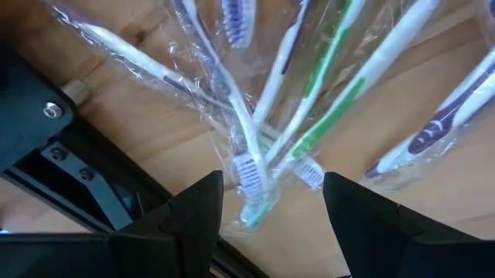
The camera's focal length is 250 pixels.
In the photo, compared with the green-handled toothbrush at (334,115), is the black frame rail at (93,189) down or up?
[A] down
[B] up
A
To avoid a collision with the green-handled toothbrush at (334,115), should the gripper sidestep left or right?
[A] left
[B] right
A
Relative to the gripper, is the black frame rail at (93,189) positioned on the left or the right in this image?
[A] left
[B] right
A
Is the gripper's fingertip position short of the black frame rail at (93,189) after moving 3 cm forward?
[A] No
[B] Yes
B
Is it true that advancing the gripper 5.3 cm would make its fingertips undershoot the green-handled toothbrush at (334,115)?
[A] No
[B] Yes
A
